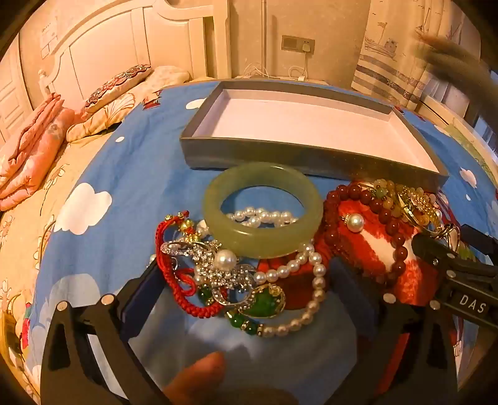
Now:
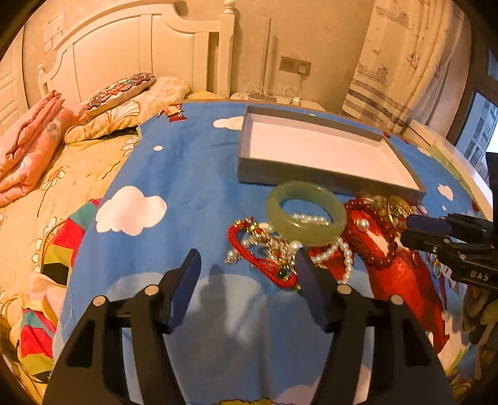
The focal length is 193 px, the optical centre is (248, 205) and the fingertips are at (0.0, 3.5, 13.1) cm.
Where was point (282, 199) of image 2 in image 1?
[235, 188]
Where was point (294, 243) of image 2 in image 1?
[222, 255]
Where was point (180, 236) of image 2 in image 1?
[114, 236]
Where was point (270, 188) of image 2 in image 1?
[217, 175]
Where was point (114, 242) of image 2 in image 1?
[61, 242]
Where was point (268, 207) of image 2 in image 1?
[205, 201]
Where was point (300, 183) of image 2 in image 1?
[261, 164]
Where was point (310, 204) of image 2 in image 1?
[279, 193]
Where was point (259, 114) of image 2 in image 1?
[237, 89]
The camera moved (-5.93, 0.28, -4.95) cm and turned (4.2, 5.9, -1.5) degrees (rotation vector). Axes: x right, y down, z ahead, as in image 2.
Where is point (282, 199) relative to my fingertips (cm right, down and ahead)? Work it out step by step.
Match in image 1: (235, 188)
Lens distortion: small
Without the rotation = (235, 188) rotated by (-4.2, -5.9, 1.5) degrees = (215, 201)
Parallax in x = 215 - 282 = -67 px
Pixels from centre = 215 - 248 = -33 px
Depth = (focal length × move right - pixels from centre × move ahead) / parallax = (193 × (-5.93) - (-33) × (-4.95)) / (-67) = (-1144.49 - 163.35) / (-67) = -1307.84 / (-67) = 19.5 cm
Right of the camera = (x - centre x) × depth / focal length = (282 - 248) × 19.5 / 193 = 3.4 cm
Down from the camera = (y - centre y) × depth / focal length = (199 - 205) × 19.5 / 193 = -0.6 cm
From the fingertips = (right, down, depth) - fingertips = (3.4, -0.6, 19.5) - (0.0, 3.5, 13.1) = (3.4, -4.1, 6.4) cm
Is that point where the fingertips would close? no
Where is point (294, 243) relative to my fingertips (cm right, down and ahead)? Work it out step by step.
Match in image 1: (222, 255)
Lens distortion: small
Without the rotation = (222, 255) rotated by (-4.2, -5.9, 1.5) degrees = (199, 271)
Parallax in x = 199 - 294 = -95 px
Pixels from centre = 199 - 248 = -49 px
Depth = (focal length × move right - pixels from centre × move ahead) / parallax = (193 × (-5.93) - (-49) × (-4.95)) / (-95) = (-1144.49 - 242.55) / (-95) = -1387.04 / (-95) = 14.6 cm
Right of the camera ≈ 3.6 cm
Down from the camera ≈ 3.0 cm
From the fingertips = (right, down, depth) - fingertips = (3.6, 3.0, 14.6) - (0.0, 3.5, 13.1) = (3.6, -0.5, 1.5) cm
Is that point where the fingertips would close? maybe
